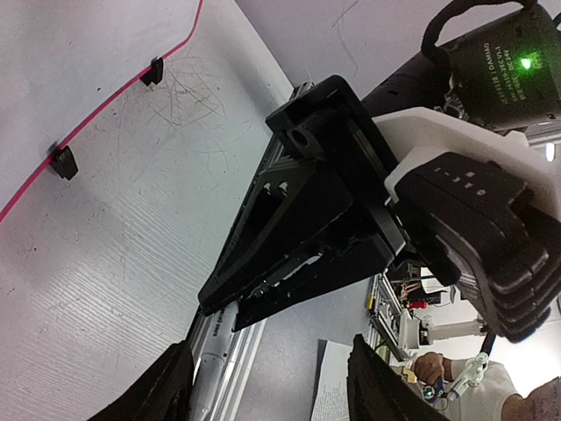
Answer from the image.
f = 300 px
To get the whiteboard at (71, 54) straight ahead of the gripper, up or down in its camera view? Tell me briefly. Nudge it up.
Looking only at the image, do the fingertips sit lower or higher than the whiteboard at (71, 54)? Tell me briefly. In the image, the fingertips appear lower than the whiteboard at (71, 54).
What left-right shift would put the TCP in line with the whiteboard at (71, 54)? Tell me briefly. Just about 143 mm left.
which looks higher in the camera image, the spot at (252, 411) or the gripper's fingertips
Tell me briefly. The gripper's fingertips are higher in the camera image.
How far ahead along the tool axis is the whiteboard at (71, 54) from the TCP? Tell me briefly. Around 126 mm to go.
